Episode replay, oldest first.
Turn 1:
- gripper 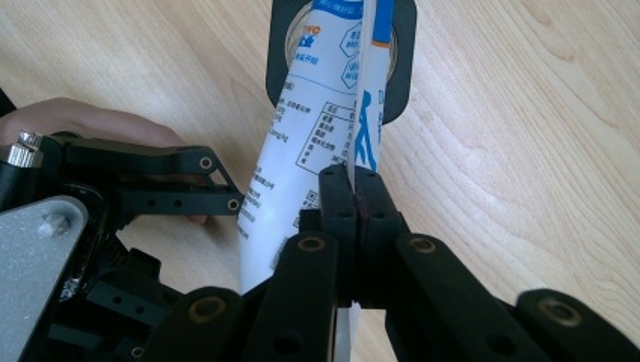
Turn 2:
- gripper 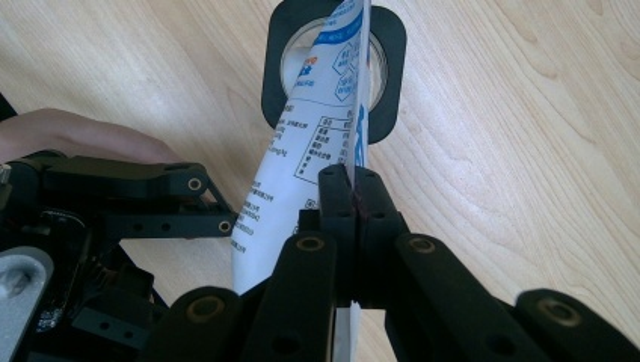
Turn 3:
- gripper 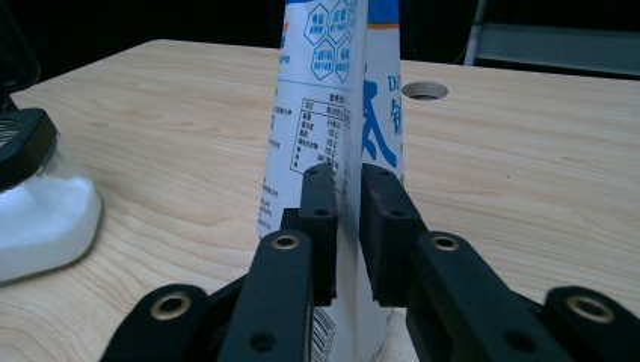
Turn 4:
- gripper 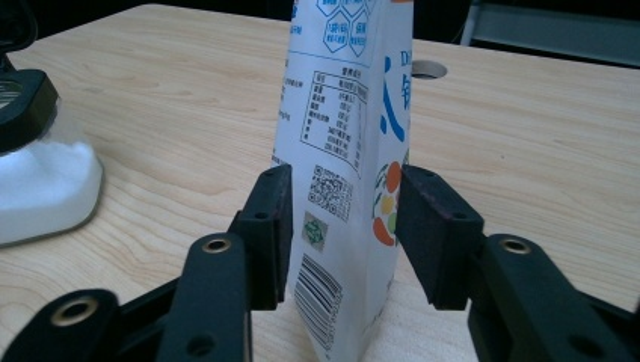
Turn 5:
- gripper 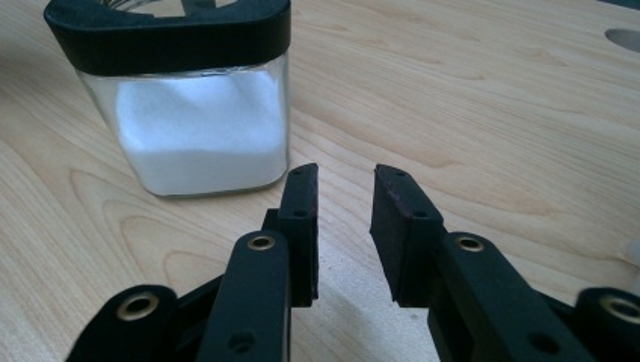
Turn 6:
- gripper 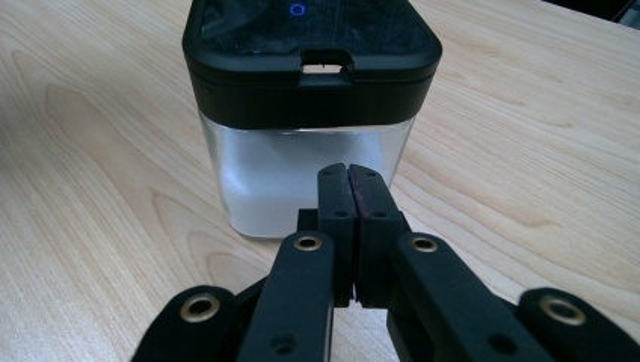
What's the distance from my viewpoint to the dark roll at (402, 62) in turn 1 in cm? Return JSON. {"estimate_cm": 16.5}
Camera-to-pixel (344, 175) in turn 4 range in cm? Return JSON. {"estimate_cm": 11.4}
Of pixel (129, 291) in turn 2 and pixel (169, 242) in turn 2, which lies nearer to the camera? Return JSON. {"estimate": "pixel (129, 291) in turn 2"}
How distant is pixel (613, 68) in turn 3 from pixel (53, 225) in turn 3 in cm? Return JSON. {"estimate_cm": 166.2}
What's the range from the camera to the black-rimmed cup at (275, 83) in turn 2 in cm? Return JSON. {"estimate_cm": 17.1}
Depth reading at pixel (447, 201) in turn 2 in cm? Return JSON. {"estimate_cm": 26.7}
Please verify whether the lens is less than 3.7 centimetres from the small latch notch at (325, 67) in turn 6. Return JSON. {"estimate": false}
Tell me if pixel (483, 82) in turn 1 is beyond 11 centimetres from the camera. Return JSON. {"estimate": true}
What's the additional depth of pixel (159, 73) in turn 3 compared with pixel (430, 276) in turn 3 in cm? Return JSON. {"estimate_cm": 42.4}
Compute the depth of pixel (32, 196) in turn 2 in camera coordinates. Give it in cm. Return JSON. {"estimate_cm": 11.2}
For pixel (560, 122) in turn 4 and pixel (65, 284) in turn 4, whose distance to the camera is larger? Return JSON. {"estimate": "pixel (560, 122) in turn 4"}
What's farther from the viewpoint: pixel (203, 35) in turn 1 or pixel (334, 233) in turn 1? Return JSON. {"estimate": "pixel (203, 35) in turn 1"}
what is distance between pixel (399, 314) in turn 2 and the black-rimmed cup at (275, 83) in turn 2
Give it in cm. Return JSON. {"estimate_cm": 13.4}
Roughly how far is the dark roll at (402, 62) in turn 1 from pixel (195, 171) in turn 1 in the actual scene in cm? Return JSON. {"estimate_cm": 11.3}
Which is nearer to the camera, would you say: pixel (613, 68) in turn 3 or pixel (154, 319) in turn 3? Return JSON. {"estimate": "pixel (154, 319) in turn 3"}
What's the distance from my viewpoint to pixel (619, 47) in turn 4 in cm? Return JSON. {"estimate_cm": 118.1}
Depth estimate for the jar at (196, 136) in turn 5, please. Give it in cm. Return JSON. {"estimate_cm": 12.8}
